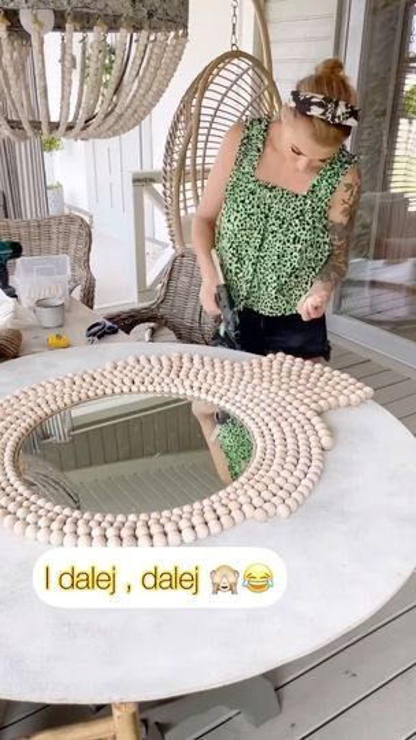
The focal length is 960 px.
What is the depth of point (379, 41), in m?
4.338
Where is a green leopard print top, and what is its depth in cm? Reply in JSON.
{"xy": [274, 229], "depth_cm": 268.8}
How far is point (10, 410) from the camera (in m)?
2.228
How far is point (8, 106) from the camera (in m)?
1.963
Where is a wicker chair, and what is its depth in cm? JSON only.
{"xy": [208, 129], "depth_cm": 400.3}
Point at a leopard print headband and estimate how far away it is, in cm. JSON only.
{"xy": [325, 108], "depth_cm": 249.8}
